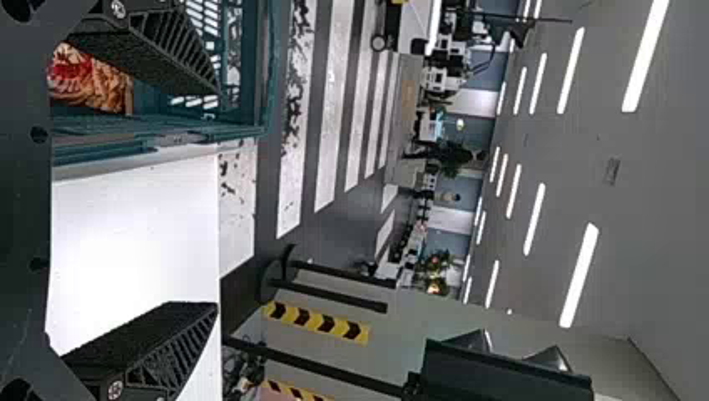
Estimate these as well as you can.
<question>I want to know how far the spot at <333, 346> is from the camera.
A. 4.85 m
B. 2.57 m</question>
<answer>B</answer>
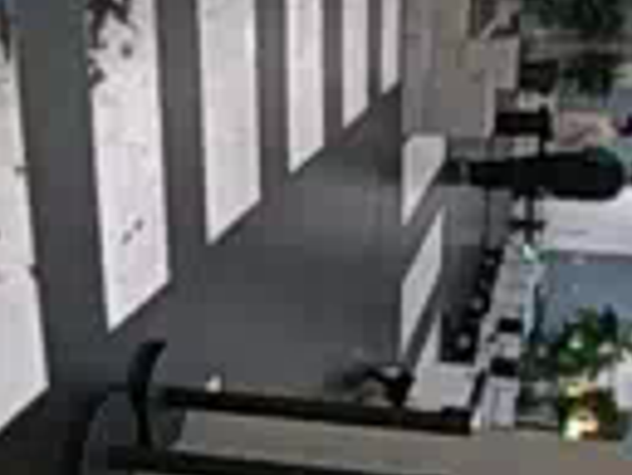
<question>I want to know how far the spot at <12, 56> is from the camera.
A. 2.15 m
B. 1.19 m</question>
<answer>A</answer>
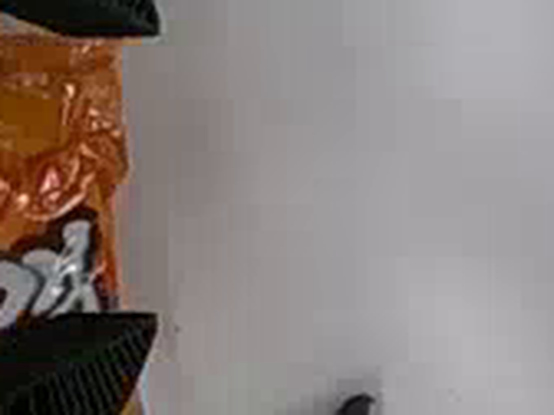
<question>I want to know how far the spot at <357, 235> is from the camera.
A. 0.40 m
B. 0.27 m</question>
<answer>A</answer>
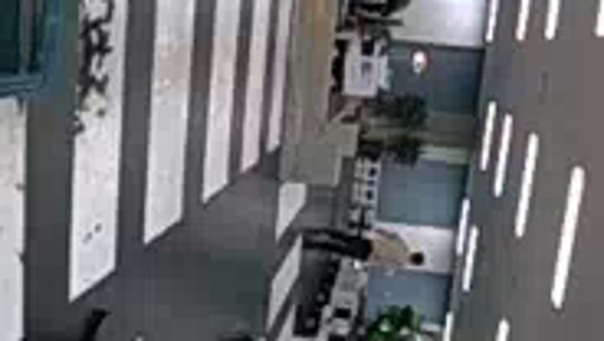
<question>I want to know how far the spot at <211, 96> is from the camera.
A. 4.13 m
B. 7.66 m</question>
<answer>A</answer>
